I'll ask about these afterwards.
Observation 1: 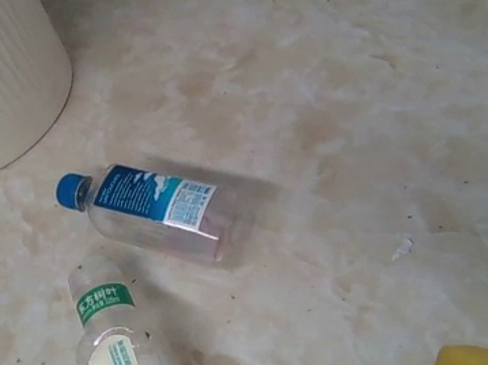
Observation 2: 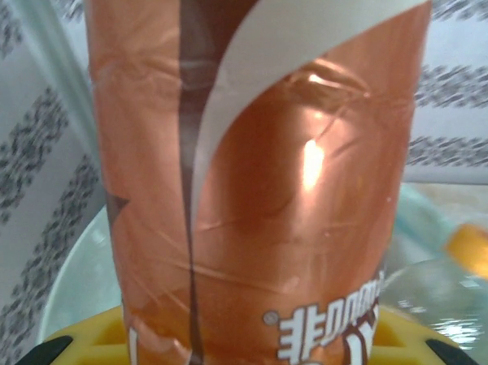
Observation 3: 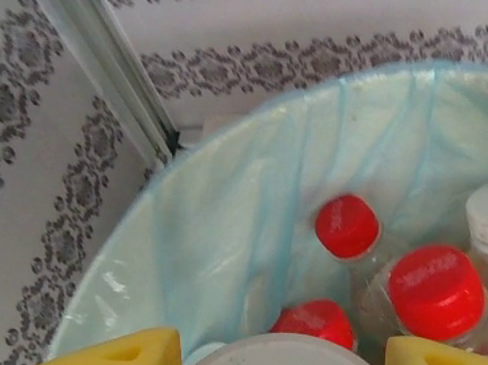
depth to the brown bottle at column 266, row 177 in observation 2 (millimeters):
52
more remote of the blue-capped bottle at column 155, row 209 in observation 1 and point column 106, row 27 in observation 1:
point column 106, row 27 in observation 1
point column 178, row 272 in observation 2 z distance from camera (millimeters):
54
